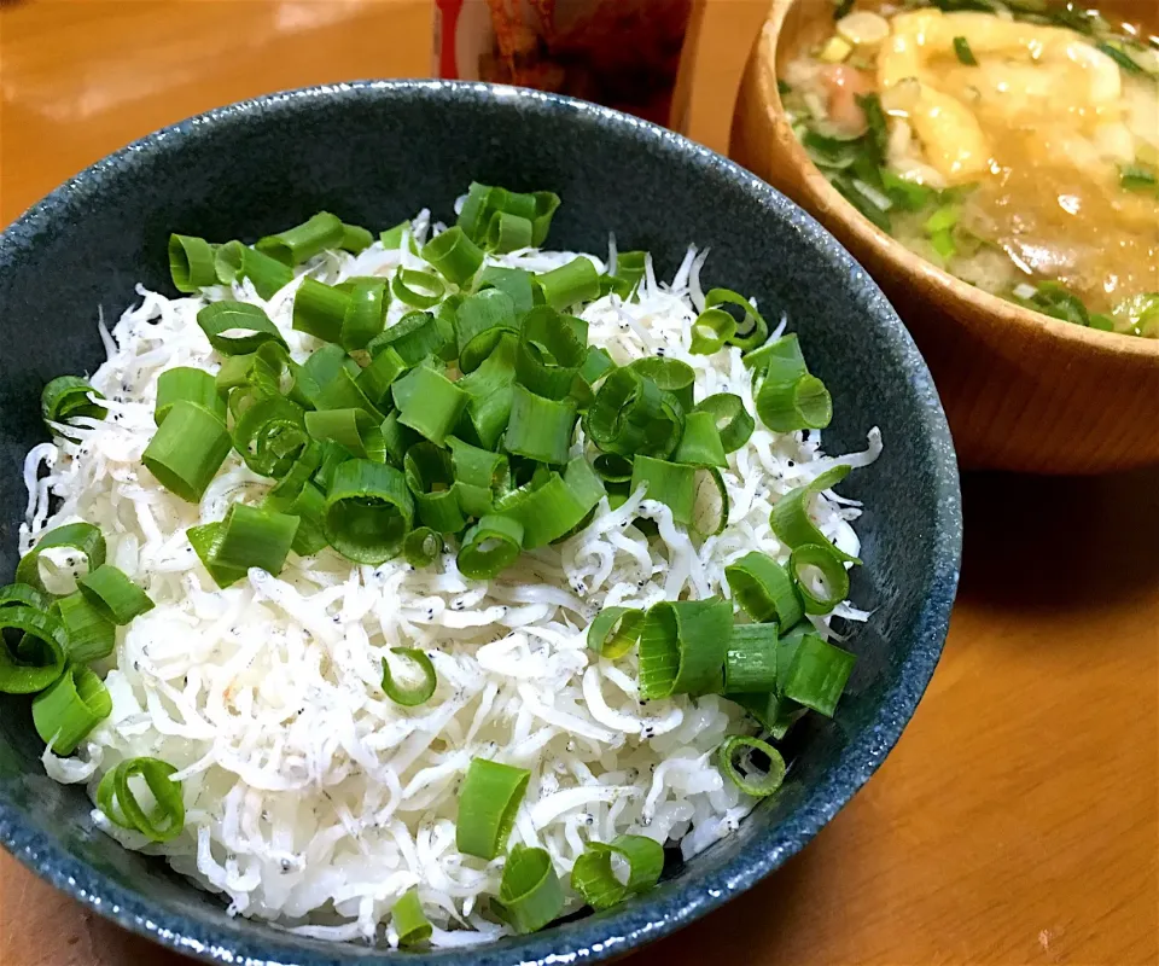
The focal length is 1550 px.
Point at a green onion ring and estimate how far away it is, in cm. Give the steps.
Pixel: (488, 807)
Endpoints: (475, 855), (501, 764)
Apparent size = √((501 − 475)² + (855 − 764)²) = 95 px
Physical size ≈ 1.2 cm
Depth = focal length × physical size ÷ apparent size = 1550 × 1.2 ÷ 95 = 19.6 cm
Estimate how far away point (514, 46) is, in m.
0.28
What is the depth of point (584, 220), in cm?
26.9
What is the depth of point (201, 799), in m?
0.20
